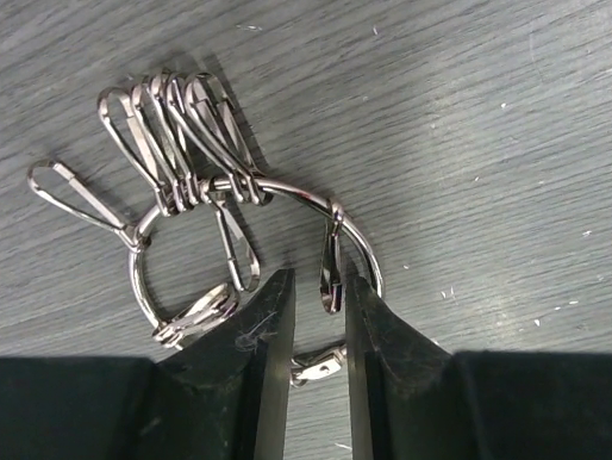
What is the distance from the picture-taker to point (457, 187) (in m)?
0.129

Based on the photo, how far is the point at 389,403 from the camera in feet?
0.179

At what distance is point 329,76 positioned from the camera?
0.383 feet

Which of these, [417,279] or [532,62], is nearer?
[532,62]

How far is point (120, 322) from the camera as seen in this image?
0.567 ft

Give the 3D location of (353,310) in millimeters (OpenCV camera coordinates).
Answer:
(12, 20, 114)

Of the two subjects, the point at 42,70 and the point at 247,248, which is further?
the point at 247,248

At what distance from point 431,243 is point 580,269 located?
0.047 metres

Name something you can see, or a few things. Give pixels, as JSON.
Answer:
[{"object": "keyring", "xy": [301, 193]}]

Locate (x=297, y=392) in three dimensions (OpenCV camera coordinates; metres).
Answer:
(-0.003, 0.064, 0.185)

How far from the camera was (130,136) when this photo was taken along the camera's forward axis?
0.433ft

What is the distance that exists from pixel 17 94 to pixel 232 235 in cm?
7.0

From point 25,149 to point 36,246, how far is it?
3.6 centimetres

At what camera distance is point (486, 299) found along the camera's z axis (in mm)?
150

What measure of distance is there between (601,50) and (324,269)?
0.094m

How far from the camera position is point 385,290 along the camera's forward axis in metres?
0.152

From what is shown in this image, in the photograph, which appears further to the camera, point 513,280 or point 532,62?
point 513,280

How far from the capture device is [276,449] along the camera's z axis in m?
0.099
